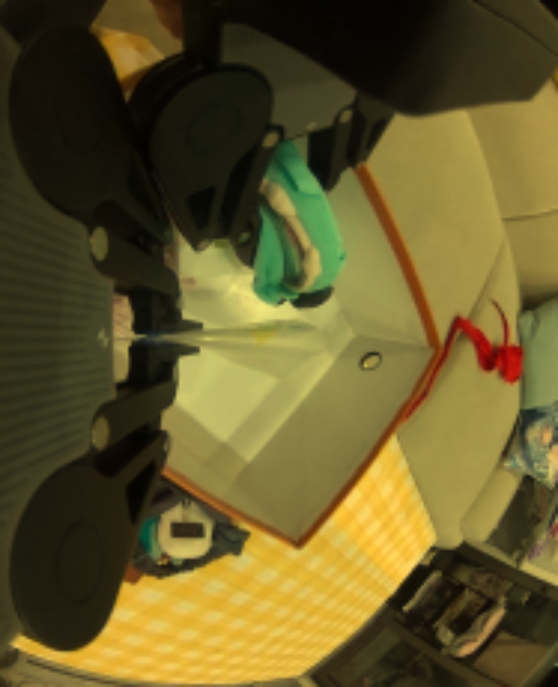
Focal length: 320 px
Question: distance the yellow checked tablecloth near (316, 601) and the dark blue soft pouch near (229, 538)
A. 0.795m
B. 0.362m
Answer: B

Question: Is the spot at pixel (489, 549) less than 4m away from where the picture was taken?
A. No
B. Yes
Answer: B

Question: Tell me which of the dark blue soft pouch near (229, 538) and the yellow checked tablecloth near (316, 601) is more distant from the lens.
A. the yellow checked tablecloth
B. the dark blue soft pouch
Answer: A

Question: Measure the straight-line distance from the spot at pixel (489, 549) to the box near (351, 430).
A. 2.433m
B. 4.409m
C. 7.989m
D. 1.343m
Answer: A

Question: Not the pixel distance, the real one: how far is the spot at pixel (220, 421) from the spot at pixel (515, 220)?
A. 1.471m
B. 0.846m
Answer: B

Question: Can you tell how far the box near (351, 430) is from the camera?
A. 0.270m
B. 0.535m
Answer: A

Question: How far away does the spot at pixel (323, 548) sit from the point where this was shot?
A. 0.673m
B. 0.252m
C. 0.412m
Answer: C

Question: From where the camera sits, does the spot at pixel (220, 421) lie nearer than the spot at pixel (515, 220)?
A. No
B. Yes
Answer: B

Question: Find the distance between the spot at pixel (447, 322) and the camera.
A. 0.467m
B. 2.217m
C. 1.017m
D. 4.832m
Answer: A

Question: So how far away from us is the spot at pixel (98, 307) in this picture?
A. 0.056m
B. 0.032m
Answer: A

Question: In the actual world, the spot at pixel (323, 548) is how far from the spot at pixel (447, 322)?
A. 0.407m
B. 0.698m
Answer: A

